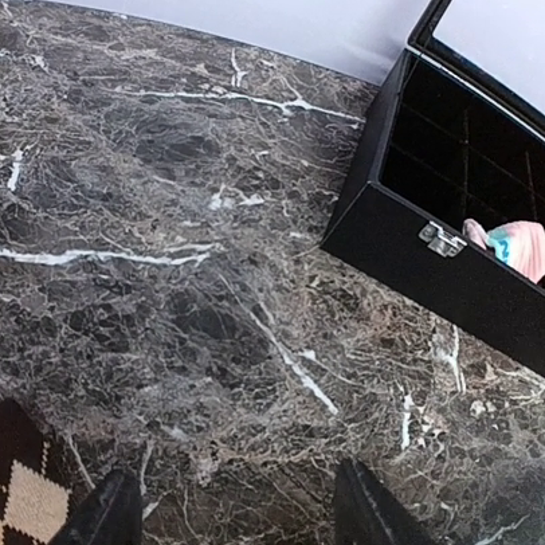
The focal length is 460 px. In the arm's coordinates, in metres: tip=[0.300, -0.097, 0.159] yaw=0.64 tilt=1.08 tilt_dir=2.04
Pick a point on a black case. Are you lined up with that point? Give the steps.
Black case: pixel (449, 153)
Going straight down, the gripper lands at: (148, 512)
Error right in the picture ≈ 0.248 m
Error up in the picture ≈ 0.289 m
Picture right, in the arm's axes = (cos(yaw), sin(yaw)) = (cos(0.64), sin(0.64)) = (0.802, 0.597)
Picture up, in the arm's axes = (-sin(yaw), cos(yaw)) = (-0.597, 0.802)
Move = error right × picture right + error up × picture up = 0.248 × (0.802, 0.597) + 0.289 × (-0.597, 0.802) = (0.026, 0.380) m
Goal = tip + move = (0.300, -0.097) + (0.026, 0.380) = (0.326, 0.283) m
Length of the move = √(0.026² + 0.380²) = 0.381 m
Lined up (within 0.02 m)? 0.381 ≥ 0.02, so no
